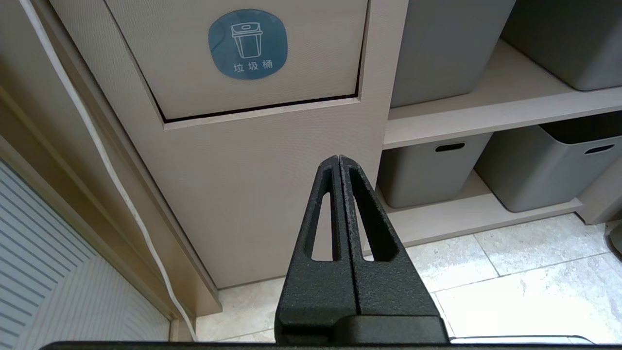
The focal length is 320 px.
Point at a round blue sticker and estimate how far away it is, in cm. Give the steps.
Position in the image: (247, 37)
Edges: (209, 47), (286, 41)
Apparent span = √((286 − 209)² + (47 − 41)²) = 77 px
Actual span ≈ 10.0 cm
Distance from the camera = focal length × actual span ÷ apparent span = 320 × 10.0 ÷ 77 = 41.6 cm
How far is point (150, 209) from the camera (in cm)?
51.2
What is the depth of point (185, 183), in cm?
54.4
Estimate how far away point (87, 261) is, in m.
0.46
